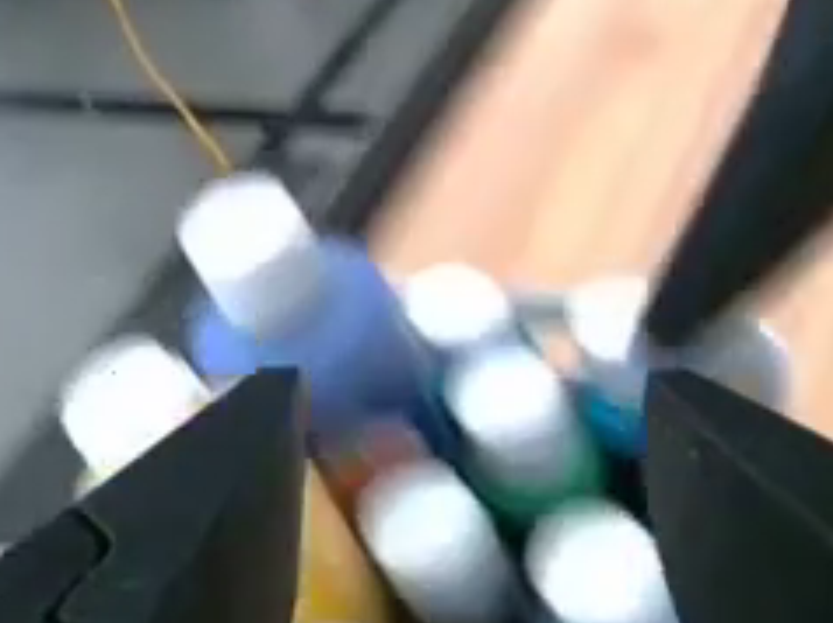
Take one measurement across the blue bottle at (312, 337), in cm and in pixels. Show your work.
Physical span ≈ 7.9 cm
Edge pixels: (182, 218), (419, 436)
Apparent span = sqrt((419 - 182)^2 + (436 - 218)^2) = 322 px
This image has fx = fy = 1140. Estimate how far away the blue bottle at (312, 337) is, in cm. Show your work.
Distance from the camera = focal length * physical span / apparent span = 1140 * 7.9 / 322 = 28.0 cm
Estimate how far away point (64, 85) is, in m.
2.577
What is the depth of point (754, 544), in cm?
8.1
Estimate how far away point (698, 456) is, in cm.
9.0
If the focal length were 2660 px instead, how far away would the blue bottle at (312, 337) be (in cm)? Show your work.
Distance from the camera = focal length * physical span / apparent span = 2660 * 7.9 / 322 = 65.3 cm
